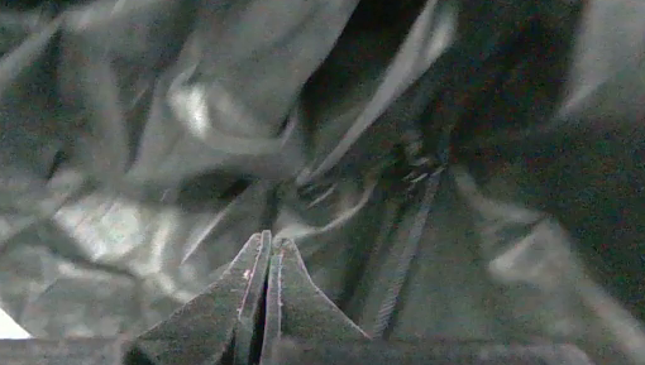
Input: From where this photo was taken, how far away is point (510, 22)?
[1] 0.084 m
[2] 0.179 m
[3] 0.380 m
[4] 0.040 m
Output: 2
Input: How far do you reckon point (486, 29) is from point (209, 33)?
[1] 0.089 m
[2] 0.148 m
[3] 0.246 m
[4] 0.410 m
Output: 1
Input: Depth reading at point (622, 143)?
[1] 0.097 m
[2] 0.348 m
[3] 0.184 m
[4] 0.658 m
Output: 3
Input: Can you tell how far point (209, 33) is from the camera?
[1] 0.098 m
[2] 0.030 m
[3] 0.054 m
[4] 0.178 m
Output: 4
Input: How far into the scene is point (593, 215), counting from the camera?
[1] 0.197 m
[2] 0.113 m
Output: 1
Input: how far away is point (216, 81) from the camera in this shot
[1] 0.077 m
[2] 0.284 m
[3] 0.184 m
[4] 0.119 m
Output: 3
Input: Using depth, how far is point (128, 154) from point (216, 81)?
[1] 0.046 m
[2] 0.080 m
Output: 1
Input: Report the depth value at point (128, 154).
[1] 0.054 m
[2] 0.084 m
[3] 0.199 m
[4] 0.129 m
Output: 3
